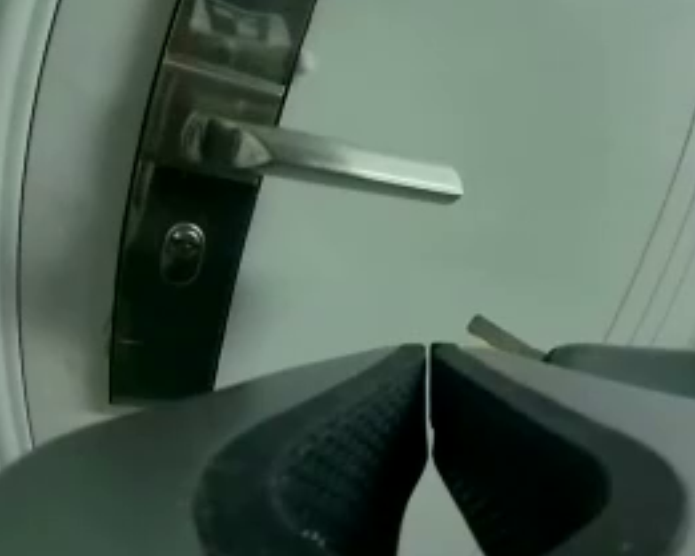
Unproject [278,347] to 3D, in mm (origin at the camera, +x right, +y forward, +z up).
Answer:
(-48, 295, -49)

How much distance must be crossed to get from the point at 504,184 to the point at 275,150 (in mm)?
200

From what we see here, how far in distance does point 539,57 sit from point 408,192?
0.557 ft

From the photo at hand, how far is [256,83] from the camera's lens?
7.57 inches

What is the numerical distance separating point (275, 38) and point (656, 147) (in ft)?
1.295

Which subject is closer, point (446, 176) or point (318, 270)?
point (446, 176)

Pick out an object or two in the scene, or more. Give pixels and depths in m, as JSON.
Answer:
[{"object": "white door", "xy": [571, 6], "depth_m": 0.225}, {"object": "dark metal lock plate", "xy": [171, 307], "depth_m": 0.245}, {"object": "lever handle", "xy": [355, 171], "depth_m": 0.173}, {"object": "keyhole", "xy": [179, 251], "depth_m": 0.227}]

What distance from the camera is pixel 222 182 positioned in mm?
214

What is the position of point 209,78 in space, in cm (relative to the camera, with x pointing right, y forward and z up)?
(-7.4, 18.5, 9.6)

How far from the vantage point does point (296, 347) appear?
11.81 inches

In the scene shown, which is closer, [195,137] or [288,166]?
[288,166]

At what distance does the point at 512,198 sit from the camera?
298mm

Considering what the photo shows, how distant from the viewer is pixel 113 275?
233mm

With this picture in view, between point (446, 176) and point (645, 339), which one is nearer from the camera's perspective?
point (446, 176)

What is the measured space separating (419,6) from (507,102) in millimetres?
98

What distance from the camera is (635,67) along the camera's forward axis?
27.3 cm

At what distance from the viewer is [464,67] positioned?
0.754ft

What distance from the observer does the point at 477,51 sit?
226mm
